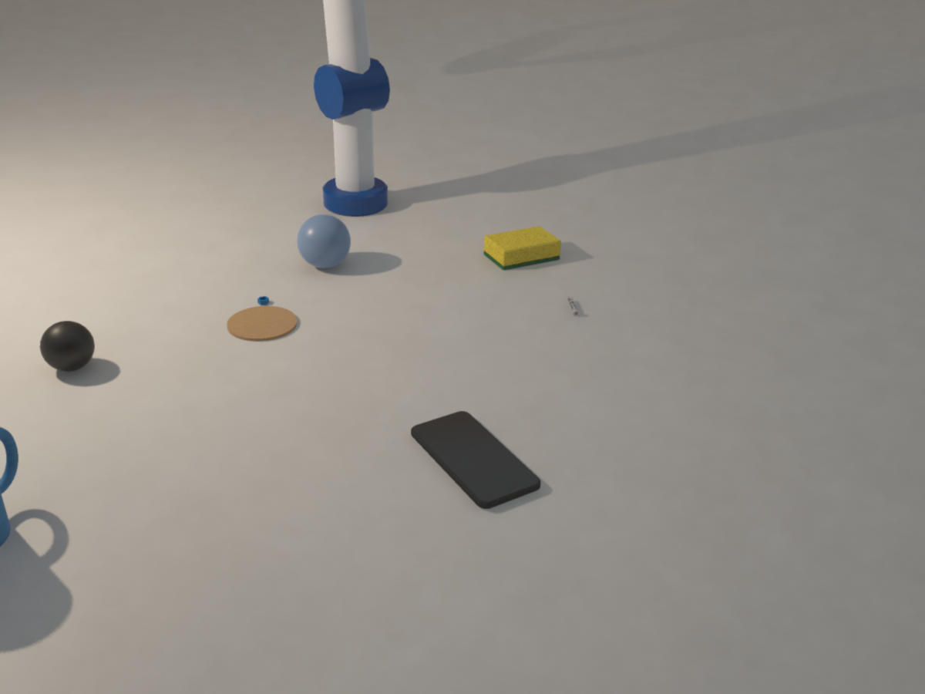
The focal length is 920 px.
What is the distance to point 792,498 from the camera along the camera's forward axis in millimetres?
874

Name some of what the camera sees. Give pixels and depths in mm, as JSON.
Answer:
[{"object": "coaster", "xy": [261, 323], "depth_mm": 1138}, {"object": "ball", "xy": [67, 345], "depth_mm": 1005}]

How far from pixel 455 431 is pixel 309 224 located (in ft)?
1.470

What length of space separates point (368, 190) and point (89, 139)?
2.148ft

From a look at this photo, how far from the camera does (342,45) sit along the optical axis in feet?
4.430

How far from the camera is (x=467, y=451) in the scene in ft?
2.991

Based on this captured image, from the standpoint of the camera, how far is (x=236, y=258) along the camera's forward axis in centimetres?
131.1

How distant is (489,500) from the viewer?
84.7 centimetres

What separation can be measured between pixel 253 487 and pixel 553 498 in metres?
0.282

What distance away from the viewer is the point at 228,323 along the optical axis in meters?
1.136

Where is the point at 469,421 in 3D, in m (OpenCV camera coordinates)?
(0.007, 0.077, 0.957)

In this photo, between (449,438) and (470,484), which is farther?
(449,438)

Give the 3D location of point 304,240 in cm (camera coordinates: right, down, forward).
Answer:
(-21.4, -14.4, 124.9)

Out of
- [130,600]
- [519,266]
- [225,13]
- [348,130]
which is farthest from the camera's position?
[225,13]

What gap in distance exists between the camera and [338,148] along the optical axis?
4.698 feet

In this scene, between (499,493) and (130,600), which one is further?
(499,493)

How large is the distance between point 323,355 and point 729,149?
1082 mm

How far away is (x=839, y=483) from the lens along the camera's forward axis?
895 millimetres
